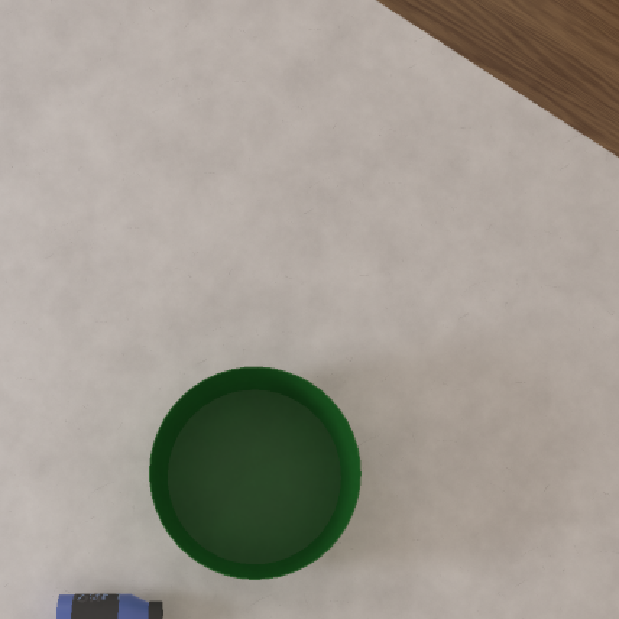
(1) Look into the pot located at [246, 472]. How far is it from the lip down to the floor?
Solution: about 105 mm
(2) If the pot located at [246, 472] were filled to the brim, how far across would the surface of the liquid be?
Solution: about 204 mm
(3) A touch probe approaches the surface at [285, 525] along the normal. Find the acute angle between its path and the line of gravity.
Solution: about 0°
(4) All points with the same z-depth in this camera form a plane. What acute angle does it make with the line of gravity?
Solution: about 79°
